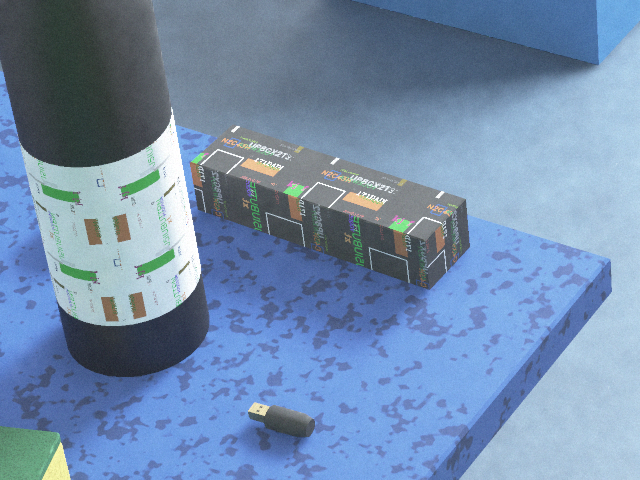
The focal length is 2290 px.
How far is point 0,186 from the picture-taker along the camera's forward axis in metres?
1.52

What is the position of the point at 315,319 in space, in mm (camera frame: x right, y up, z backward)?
(-3, -48, -1376)

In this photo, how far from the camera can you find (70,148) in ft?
4.10

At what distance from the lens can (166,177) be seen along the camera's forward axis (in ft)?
4.23

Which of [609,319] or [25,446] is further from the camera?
[609,319]

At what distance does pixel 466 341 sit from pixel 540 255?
8.9 cm

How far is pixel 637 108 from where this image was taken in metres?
2.63

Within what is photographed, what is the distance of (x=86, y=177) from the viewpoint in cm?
126.2

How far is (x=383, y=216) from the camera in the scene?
138.4 centimetres

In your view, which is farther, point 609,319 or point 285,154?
point 609,319

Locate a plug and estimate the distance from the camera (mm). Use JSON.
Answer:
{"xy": [282, 419], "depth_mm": 1292}

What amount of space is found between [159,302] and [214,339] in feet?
0.20

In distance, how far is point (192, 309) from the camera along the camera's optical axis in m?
1.35

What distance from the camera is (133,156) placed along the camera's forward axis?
126.2 cm

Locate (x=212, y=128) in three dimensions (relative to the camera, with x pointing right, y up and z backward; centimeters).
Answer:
(-12.7, 13.1, -269.6)

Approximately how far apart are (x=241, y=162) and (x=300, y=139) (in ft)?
4.00

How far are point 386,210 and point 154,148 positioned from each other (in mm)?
180

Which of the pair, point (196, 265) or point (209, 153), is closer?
point (196, 265)
